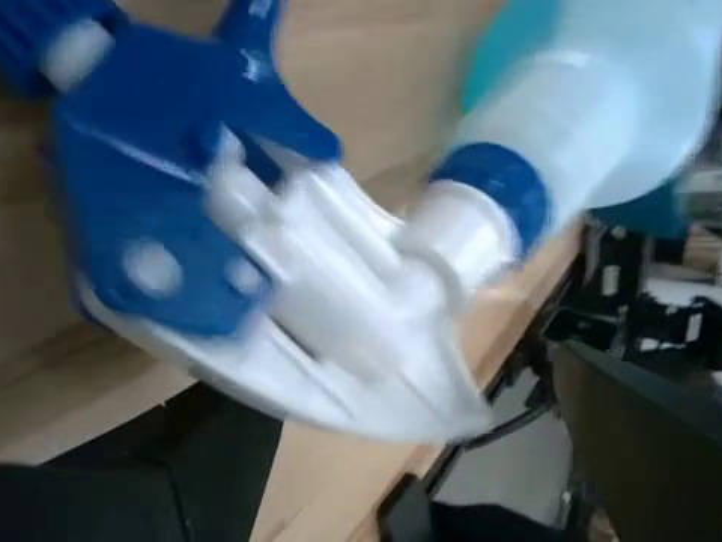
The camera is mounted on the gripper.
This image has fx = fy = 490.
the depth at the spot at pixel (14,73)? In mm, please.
69 millimeters.
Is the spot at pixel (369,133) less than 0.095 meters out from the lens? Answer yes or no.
No.
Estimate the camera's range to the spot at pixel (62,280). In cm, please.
9.0 centimeters.
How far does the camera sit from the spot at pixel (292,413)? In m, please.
0.071 meters.
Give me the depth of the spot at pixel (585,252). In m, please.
0.419 meters.
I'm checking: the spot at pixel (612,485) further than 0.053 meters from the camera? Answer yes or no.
Yes.
